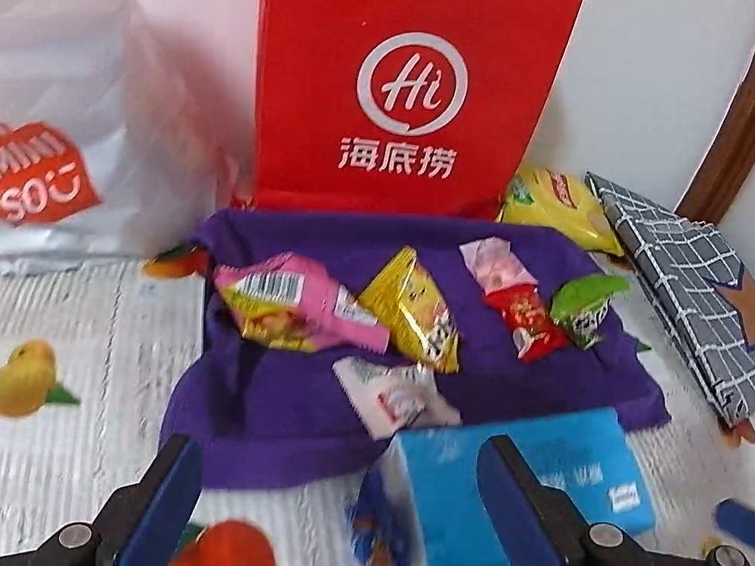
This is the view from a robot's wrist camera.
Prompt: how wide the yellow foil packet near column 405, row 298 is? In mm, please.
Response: 45

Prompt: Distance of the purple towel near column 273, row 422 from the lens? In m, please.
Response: 0.286

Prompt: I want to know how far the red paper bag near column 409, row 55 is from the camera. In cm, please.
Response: 29.4

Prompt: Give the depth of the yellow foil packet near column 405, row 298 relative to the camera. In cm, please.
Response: 31.4

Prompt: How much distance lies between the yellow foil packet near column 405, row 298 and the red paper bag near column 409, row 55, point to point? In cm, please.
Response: 17.6

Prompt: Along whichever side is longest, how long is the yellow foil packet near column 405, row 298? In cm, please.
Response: 8.2

